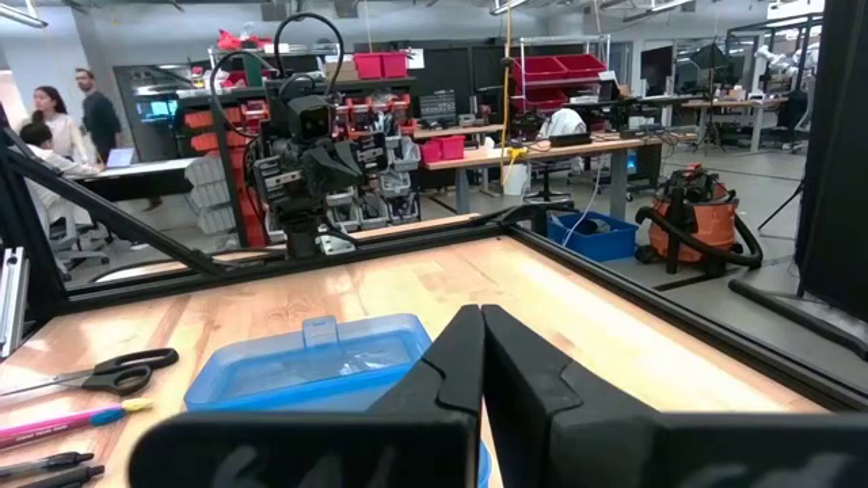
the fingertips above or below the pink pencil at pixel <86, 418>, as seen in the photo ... above
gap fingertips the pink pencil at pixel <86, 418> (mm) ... 444
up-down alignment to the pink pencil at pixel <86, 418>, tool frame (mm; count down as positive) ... 223
